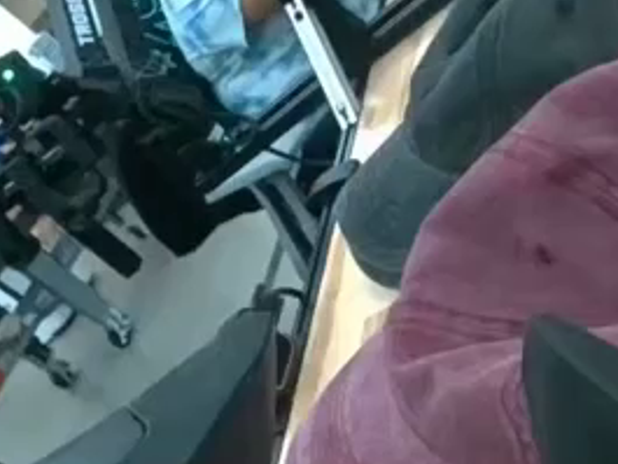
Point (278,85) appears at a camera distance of 92.8 cm.
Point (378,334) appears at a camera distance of 30.9 cm.
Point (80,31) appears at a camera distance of 89.7 cm.
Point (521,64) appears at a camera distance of 35.0 cm.
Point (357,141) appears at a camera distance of 69.0 cm.
